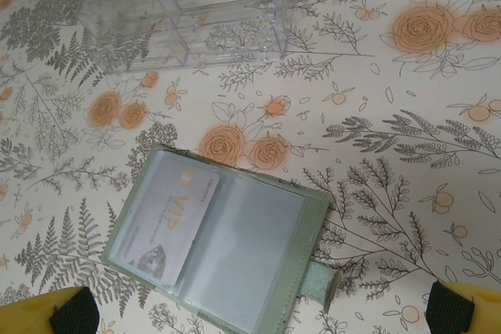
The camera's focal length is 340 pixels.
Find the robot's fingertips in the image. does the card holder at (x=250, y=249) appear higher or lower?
higher
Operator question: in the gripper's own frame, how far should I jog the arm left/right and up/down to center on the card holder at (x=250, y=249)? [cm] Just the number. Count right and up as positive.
[-0.6, -7.2]
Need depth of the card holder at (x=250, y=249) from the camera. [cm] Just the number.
22.7
